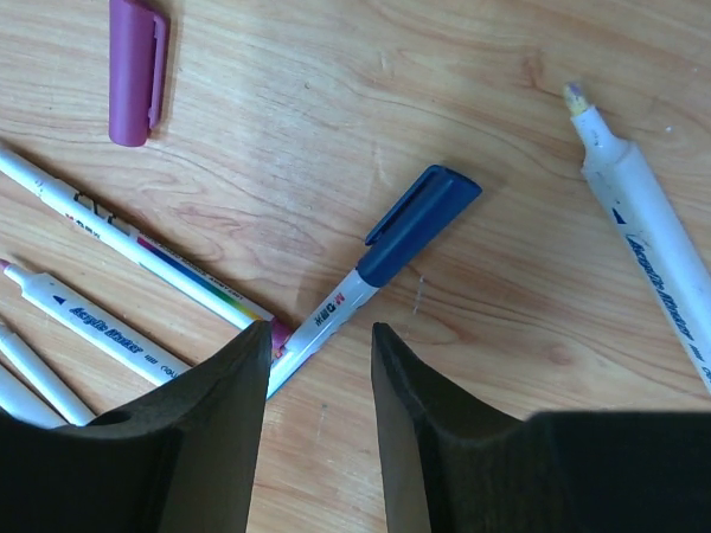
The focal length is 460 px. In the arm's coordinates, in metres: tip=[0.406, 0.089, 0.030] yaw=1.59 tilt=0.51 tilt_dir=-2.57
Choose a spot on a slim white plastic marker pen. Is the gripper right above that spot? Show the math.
Slim white plastic marker pen: at (619, 175)
Spot straight below the gripper: (322, 331)
Gap right in the image ≈ 0.074 m
Gap up in the image ≈ 0.057 m
Image right, in the arm's axes = (cos(yaw), sin(yaw)) = (cos(1.59), sin(1.59)) = (-0.019, 1.000)
Image up, in the arm's axes = (-sin(yaw), cos(yaw)) = (-1.000, -0.019)
Move = gap right × image right + gap up × image up = 0.074 × (-0.019, 1.000) + 0.057 × (-1.000, -0.019) = (-0.058, 0.073) m
Target = tip + move = (0.406, 0.089) + (-0.058, 0.073) = (0.348, 0.162) m
Length of the move = √((-0.058)² + 0.073²) = 0.093 m
Lined up (within 0.02 m)? 0.093 ≥ 0.02, so no
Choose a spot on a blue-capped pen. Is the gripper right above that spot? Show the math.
Blue-capped pen: at (442, 193)
Spot straight below the gripper: (322, 331)
Gap right in the image ≈ 0.034 m
Gap up in the image ≈ 0.049 m
Image right, in the arm's axes = (cos(yaw), sin(yaw)) = (cos(1.59), sin(1.59)) = (-0.019, 1.000)
Image up, in the arm's axes = (-sin(yaw), cos(yaw)) = (-1.000, -0.019)
Move = gap right × image right + gap up × image up = 0.034 × (-0.019, 1.000) + 0.049 × (-1.000, -0.019) = (-0.050, 0.033) m
Target = tip + move = (0.406, 0.089) + (-0.050, 0.033) = (0.356, 0.122) m
Length of the move = √((-0.050)² + 0.033²) = 0.060 m
Lined up (within 0.02 m)? 0.060 ≥ 0.02, so no
